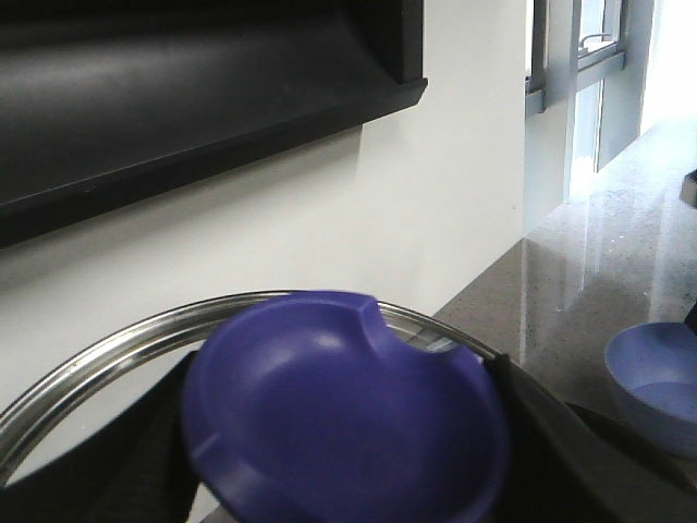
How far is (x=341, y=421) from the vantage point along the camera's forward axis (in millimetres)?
92

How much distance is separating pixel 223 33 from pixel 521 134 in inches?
22.58

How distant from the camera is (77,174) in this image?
0.885 feet

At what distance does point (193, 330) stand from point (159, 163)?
0.153 m

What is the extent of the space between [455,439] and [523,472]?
11 millimetres

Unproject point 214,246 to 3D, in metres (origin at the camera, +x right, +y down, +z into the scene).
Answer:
(-0.105, 0.005, 0.417)

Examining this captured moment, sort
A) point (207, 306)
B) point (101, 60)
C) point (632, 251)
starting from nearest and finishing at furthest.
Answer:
point (207, 306), point (101, 60), point (632, 251)

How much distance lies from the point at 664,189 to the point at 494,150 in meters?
0.466

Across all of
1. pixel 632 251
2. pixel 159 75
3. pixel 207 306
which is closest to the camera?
pixel 207 306

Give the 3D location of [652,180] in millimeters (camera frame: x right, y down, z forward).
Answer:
(599, -117, 1068)

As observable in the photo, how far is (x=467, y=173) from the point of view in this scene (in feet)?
2.341

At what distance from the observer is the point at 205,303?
0.586 ft

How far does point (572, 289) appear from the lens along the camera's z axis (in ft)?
2.418

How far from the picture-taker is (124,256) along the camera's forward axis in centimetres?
36.1

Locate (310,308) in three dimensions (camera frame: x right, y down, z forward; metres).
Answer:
(-0.007, 0.013, 0.104)

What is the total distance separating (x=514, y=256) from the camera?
0.836 m

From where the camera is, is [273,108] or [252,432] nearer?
[252,432]

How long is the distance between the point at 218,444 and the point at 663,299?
747mm

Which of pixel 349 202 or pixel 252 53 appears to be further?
pixel 349 202

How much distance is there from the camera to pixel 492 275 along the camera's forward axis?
0.789 meters

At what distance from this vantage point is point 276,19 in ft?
1.299

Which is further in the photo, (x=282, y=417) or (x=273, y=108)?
(x=273, y=108)

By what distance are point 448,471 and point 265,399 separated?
1.28 inches
